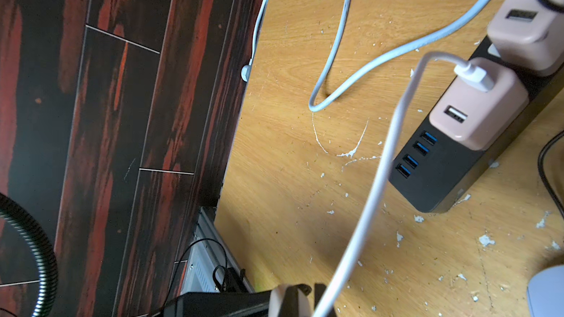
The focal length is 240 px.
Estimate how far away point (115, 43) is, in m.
0.435
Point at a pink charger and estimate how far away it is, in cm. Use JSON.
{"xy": [477, 111], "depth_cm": 13.1}
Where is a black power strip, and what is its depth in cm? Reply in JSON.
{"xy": [447, 174], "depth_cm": 17.5}
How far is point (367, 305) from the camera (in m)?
0.243
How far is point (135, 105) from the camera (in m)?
0.479
